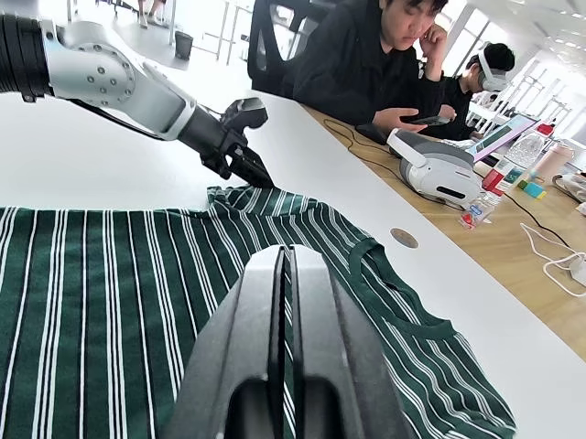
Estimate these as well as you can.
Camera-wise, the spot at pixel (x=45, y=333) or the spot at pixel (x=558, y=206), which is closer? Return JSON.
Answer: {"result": "spot at pixel (x=45, y=333)"}
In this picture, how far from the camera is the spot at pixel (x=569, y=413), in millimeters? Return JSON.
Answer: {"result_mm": 281}
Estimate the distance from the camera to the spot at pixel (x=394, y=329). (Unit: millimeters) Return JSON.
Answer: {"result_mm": 293}
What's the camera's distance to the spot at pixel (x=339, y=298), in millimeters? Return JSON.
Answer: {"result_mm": 71}
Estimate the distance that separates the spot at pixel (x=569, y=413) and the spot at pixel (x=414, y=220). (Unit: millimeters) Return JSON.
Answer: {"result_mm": 326}
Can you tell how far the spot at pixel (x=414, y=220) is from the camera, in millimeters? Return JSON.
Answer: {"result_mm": 518}
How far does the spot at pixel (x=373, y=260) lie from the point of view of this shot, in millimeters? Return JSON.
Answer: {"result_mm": 374}
